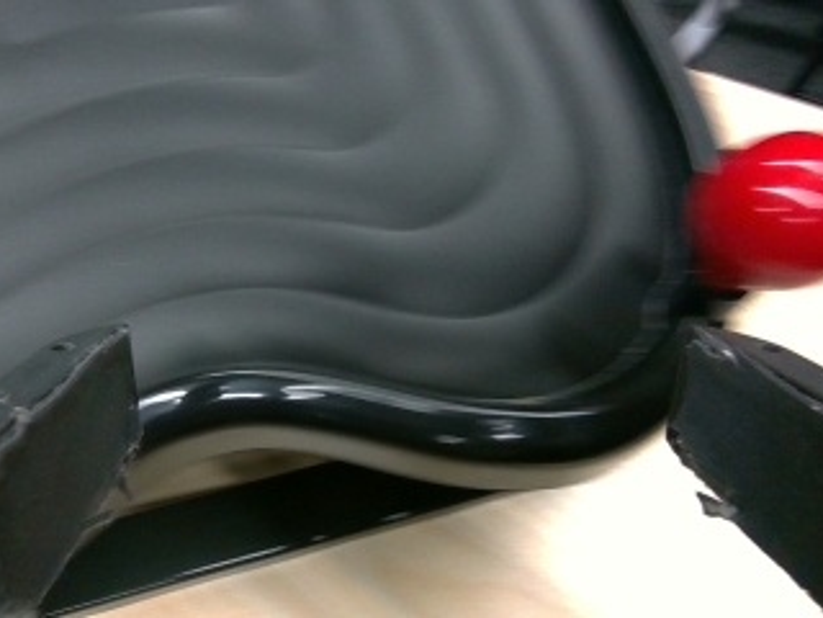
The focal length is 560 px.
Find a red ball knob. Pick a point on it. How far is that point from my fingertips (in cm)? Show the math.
Where the fingertips would meet: at (398, 341), depth: about 11.2 cm
Red ball knob: at (780, 207), depth: about 10.9 cm
Ahead = object depth - fingertip depth = 10.9 - 11.2 = -0.3 cm
Right of the fingertips: about 7.5 cm
Down from the fingertips: about -2.6 cm
Straight-line distance = sqrt(ahead^2 + right^2 + down^2) = sqrt((-0.3)^2 + 7.5^2 + (-2.6)^2) = 7.9 cm
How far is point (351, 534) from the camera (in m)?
0.210
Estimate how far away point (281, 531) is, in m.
0.210
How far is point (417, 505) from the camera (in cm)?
21.4
